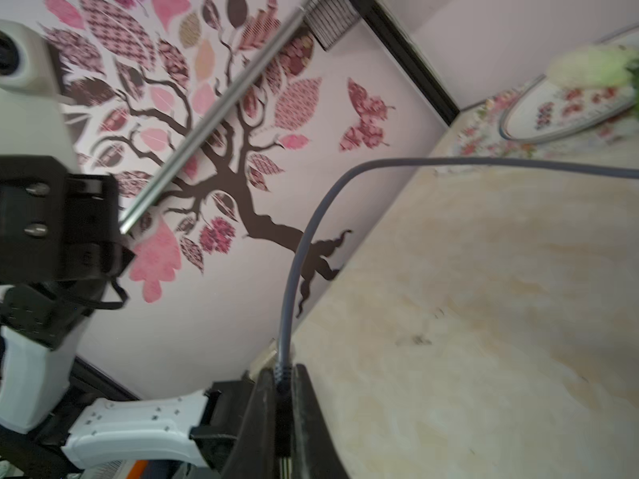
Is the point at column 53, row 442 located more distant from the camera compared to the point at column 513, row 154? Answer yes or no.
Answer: No.
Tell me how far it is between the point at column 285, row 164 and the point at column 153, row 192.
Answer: About 30.9cm.
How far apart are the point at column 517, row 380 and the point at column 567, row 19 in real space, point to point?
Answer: About 57.4cm.
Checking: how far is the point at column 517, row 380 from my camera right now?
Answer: About 27.4cm.
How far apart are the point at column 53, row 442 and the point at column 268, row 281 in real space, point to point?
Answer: About 44.6cm.
